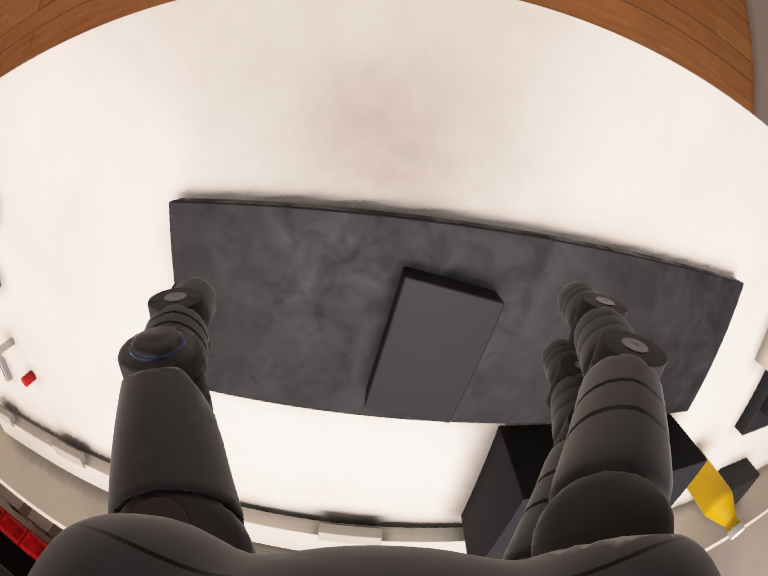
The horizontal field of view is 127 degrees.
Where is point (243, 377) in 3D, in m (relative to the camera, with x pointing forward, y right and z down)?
(0.352, -0.155, 0.099)

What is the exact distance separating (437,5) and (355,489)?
1.977ft

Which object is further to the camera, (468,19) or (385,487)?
(385,487)

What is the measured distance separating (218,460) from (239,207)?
0.27 m

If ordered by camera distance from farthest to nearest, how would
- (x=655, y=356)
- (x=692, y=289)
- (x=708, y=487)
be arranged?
(x=708, y=487) → (x=692, y=289) → (x=655, y=356)

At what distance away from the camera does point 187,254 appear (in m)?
0.30

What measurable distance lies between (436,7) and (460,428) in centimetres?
46.3

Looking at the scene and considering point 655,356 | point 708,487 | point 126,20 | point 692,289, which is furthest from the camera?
point 708,487

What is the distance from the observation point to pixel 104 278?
340 mm

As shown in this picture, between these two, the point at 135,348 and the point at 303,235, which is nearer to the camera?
the point at 135,348

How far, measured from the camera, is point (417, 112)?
0.909 feet

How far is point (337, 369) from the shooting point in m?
0.34

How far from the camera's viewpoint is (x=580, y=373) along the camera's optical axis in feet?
0.41

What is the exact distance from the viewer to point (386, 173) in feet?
0.98

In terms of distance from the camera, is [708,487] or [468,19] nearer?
[468,19]

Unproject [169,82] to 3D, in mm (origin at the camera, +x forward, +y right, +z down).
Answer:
(261, -218, -209)

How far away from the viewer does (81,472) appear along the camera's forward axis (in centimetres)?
46.1

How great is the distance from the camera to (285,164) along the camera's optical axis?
296 millimetres

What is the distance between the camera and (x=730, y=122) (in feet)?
0.81

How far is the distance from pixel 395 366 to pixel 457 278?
97 mm

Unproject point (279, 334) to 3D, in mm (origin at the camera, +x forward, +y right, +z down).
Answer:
(331, -104, 46)

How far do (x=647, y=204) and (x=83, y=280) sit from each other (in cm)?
69.9

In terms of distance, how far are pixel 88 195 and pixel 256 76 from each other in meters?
0.26
